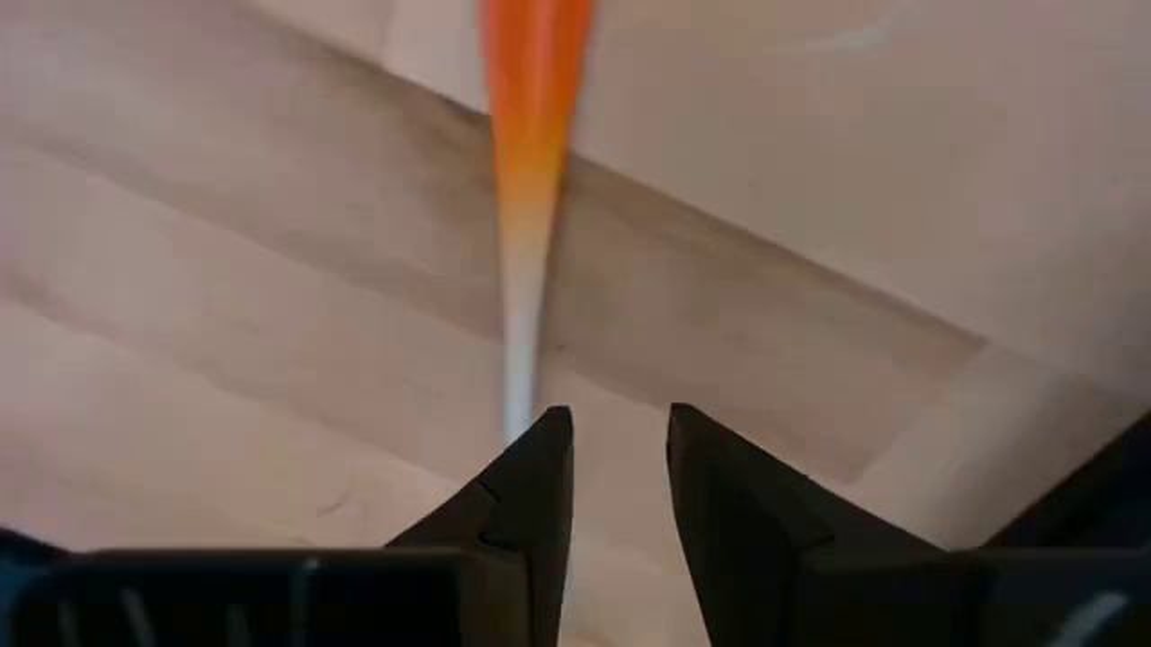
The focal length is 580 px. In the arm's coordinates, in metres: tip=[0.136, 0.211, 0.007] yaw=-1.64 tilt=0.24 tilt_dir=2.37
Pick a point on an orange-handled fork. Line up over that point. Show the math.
Orange-handled fork: pixel (531, 162)
Spot straight below the gripper: (634, 362)
Offset right in the image ≈ -0.021 m
Offset up in the image ≈ 0.043 m
Image right, in the arm's axes = (cos(yaw), sin(yaw)) = (cos(-1.64), sin(-1.64)) = (-0.069, -0.998)
Image up, in the arm's axes = (-sin(yaw), cos(yaw)) = (0.998, -0.069)
Move = offset right × image right + offset up × image up = -0.021 × (-0.069, -0.998) + 0.043 × (0.998, -0.069) = (0.044, 0.018) m
New position = tip + move = (0.136, 0.211) + (0.044, 0.018) = (0.180, 0.229) m
Distance to move = √(0.044² + 0.018²) = 0.048 m
Lined up before moving (within 0.02 m)? 0.048 ≥ 0.02, so no
